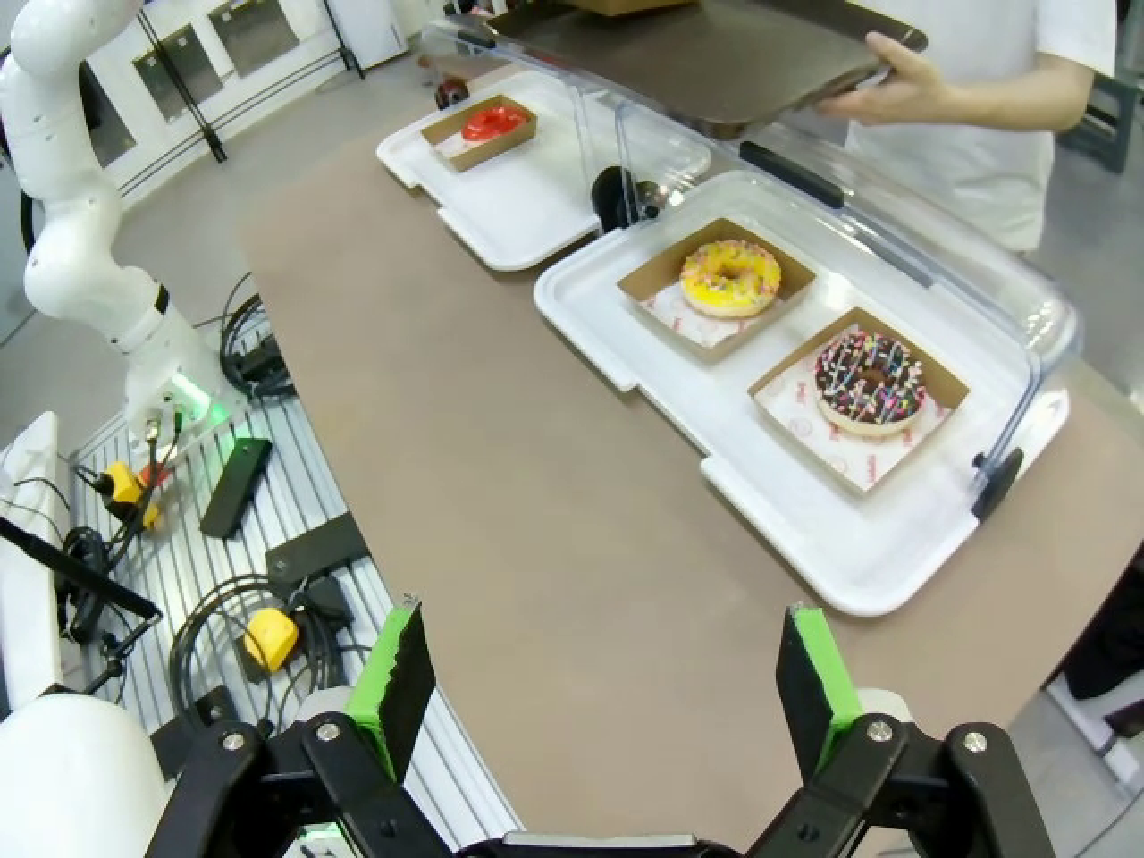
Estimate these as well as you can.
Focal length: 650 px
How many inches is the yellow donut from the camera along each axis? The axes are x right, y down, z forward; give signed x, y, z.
[5.7, -6.1, 23.1]
